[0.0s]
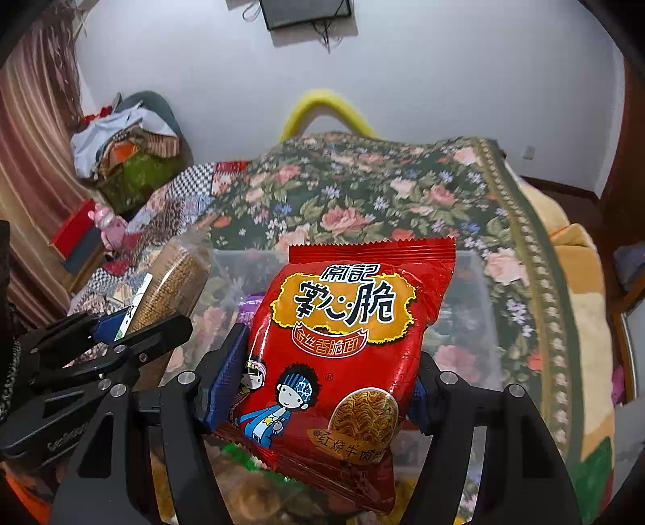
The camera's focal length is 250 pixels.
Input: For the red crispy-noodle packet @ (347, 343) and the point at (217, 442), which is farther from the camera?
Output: point at (217, 442)
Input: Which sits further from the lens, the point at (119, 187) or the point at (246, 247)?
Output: point at (119, 187)
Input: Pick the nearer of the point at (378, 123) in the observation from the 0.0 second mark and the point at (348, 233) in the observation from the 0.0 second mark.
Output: point at (348, 233) in the observation from the 0.0 second mark
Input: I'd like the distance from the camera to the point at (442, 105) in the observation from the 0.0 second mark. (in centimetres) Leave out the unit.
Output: 96.3
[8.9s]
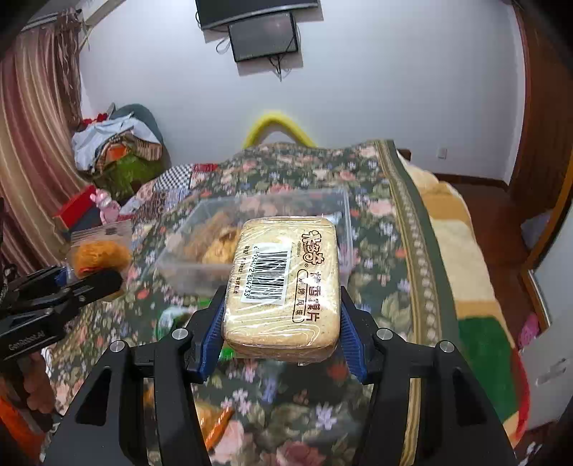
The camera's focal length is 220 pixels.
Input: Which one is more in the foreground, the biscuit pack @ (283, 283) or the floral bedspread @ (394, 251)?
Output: biscuit pack
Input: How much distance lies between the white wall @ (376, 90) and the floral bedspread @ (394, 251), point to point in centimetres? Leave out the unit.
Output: 132.0
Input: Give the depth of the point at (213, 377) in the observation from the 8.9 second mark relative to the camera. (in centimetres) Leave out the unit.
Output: 20.3
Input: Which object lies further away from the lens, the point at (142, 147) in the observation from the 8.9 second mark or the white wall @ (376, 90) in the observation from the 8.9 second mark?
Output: point at (142, 147) in the observation from the 8.9 second mark
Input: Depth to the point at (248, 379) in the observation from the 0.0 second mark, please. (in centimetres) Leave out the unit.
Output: 9.3
